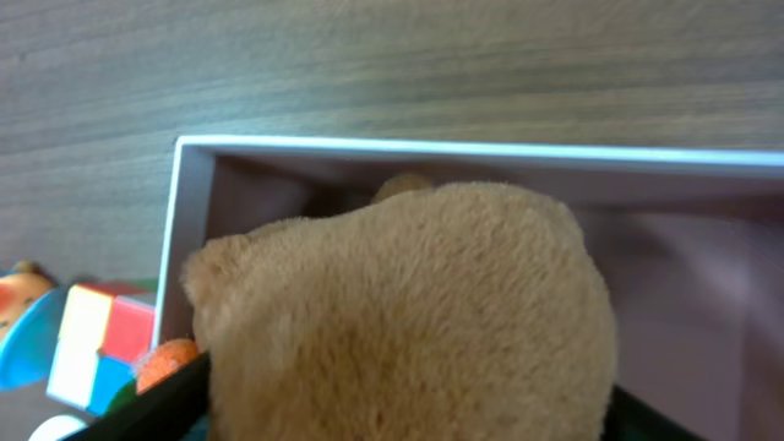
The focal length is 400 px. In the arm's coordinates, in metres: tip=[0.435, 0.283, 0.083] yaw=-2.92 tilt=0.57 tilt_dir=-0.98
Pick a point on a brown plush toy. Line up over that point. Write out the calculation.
Brown plush toy: pixel (404, 322)
Going straight down, the gripper lands at: (387, 364)
Offset right in the image ≈ 0.011 m
Offset up in the image ≈ 0.015 m
Image right, in the arm's axes = (cos(yaw), sin(yaw)) = (cos(-2.92), sin(-2.92)) = (-0.976, -0.220)
Image up, in the arm's axes = (-sin(yaw), cos(yaw)) = (0.220, -0.976)
Move = offset right · image right + offset up · image up = 0.011 · (-0.976, -0.220) + 0.015 · (0.220, -0.976) = (-0.007, -0.017) m
Goal = tip + move = (0.435, 0.283) + (-0.007, -0.017) = (0.428, 0.266) m
Distance to move = √((-0.007)² + (-0.017)²) = 0.018 m
Lined up already (within 0.02 m)? 0.018 < 0.02, so yes
